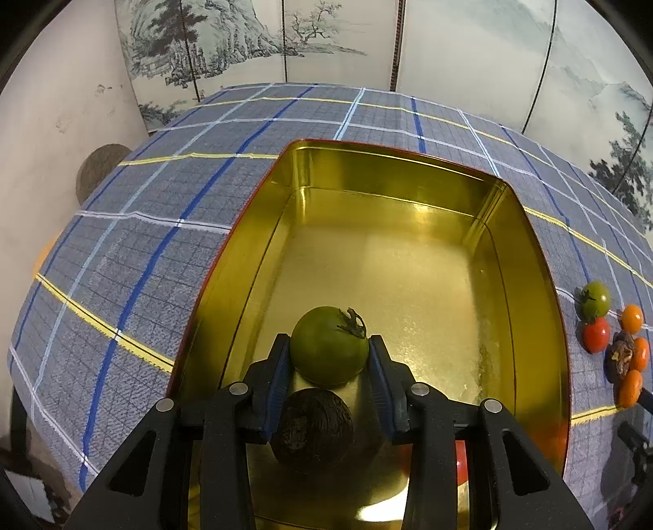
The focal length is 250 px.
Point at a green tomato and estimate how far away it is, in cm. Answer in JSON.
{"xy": [329, 348], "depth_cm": 10.0}
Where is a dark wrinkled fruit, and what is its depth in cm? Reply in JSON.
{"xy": [314, 437], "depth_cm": 8.6}
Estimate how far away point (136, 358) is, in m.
0.124
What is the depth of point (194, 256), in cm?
16.8
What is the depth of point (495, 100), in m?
0.533
